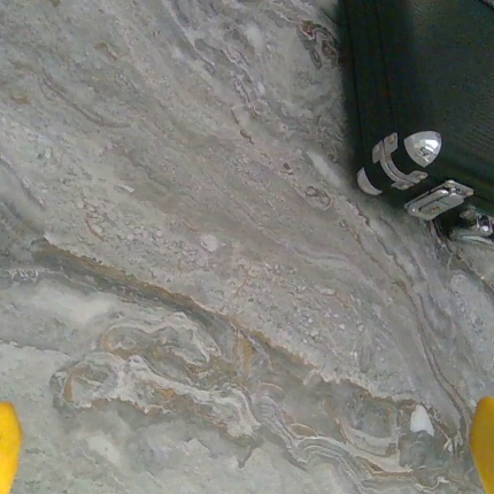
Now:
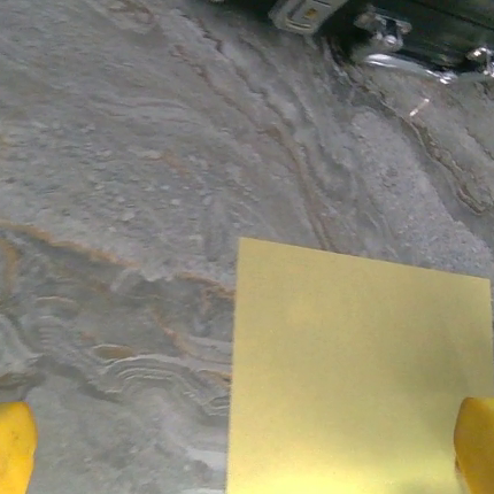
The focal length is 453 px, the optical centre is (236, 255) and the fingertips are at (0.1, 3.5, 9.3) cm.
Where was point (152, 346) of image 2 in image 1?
[326, 430]
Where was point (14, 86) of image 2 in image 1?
[255, 239]
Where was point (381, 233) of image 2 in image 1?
[474, 368]
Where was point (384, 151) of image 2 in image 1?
[473, 304]
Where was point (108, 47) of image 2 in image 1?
[305, 218]
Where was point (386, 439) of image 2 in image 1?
out of view
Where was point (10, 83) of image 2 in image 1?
[253, 237]
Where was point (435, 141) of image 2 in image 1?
out of view
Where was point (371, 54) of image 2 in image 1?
[467, 235]
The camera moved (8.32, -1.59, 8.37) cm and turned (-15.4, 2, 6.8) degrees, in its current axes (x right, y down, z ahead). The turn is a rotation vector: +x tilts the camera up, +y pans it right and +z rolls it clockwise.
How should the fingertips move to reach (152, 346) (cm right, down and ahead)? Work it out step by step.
Same point in image 1: (326, 430)
Lens distortion: small
Without the rotation = (326, 430) rotated by (15.4, -2, -6.8) degrees = (317, 290)
Shift in x = 317 - 152 = 165 px
Pixels from centre = 317 - 236 = 81 px
Depth = (focal length · move right - pixels from centre · move ahead) / shift = (453 · 8.32 - 81 · 8.37) / 165 = (3768.96 - 677.97) / 165 = 3090.99 / 165 = 18.7 cm
Right of the camera = (x - centre x) · depth / focal length = (152 - 236) · 18.7 / 453 = -3.5 cm
Down from the camera = (y - centre y) · depth / focal length = (346 - 255) · 18.7 / 453 = 3.8 cm
Offset = (right, down, depth) - fingertips = (-3.5, 3.8, 18.7) - (0.1, 3.5, 9.3) = (-3.6, 0.3, 9.4) cm
Between the fingers? no
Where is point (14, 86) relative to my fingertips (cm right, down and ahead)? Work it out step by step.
Same point in image 1: (255, 239)
Lens distortion: small
Without the rotation = (255, 239) rotated by (15.4, -2, -6.8) degrees = (230, 112)
Shift in x = 230 - 14 = 216 px
Pixels from centre = 230 - 236 = -6 px
Depth = (focal length · move right - pixels from centre · move ahead) / shift = (453 · 8.32 - (-6) · 8.37) / 216 = (3768.96 - (-50.22)) / 216 = 3819.18 / 216 = 17.7 cm
Right of the camera ≈ -8.8 cm
Down from the camera ≈ -6.7 cm
Offset = (right, down, depth) - fingertips = (-8.8, -6.7, 17.7) - (0.1, 3.5, 9.3) = (-8.9, -10.2, 8.4) cm
Between the fingers? no
